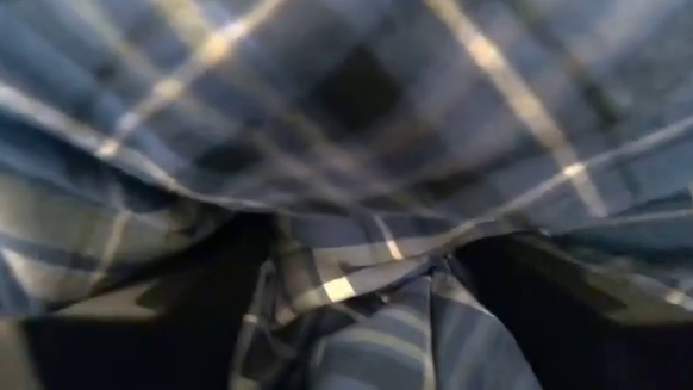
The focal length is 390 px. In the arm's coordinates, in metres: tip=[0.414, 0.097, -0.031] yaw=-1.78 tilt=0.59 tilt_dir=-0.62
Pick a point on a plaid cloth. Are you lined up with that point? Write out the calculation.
Plaid cloth: pixel (424, 104)
Going straight down, the gripper lands at: (358, 242)
Error right in the picture ≈ -0.008 m, ignoring height (the point only appears right of the landing spot because of the viewpoint)
Error up in the picture ≈ 0.021 m
Picture right, in the arm's axes = (cos(yaw), sin(yaw)) = (cos(-1.78), sin(-1.78)) = (-0.208, -0.978)
Picture up, in the arm's axes = (-sin(yaw), cos(yaw)) = (0.978, -0.208)
Move = error right * picture right + error up * picture up = -0.008 * (-0.208, -0.978) + 0.021 * (0.978, -0.208) = (0.022, 0.003) m
Goal = tip + move = (0.414, 0.097) + (0.022, 0.003) = (0.436, 0.100) m
Distance to move = sqrt(0.022^2 + 0.003^2) = 0.022 m
Lined up (within 0.02 m)? 0.022 >= 0.02, so no
